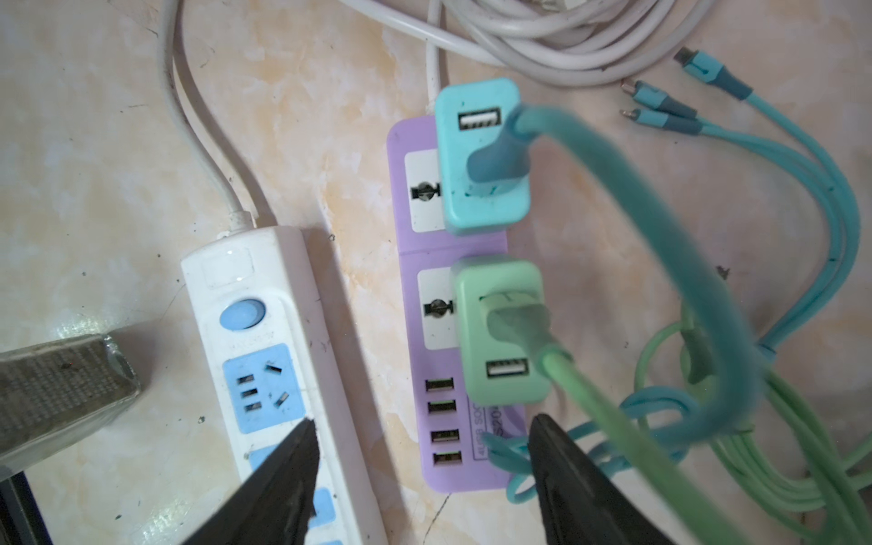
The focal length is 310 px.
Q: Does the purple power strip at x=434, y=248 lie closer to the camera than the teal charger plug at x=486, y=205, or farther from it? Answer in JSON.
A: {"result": "farther"}
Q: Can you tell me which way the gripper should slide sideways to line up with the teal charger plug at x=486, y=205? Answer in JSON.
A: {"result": "right"}
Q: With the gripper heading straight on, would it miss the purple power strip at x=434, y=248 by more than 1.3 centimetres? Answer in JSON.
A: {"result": true}
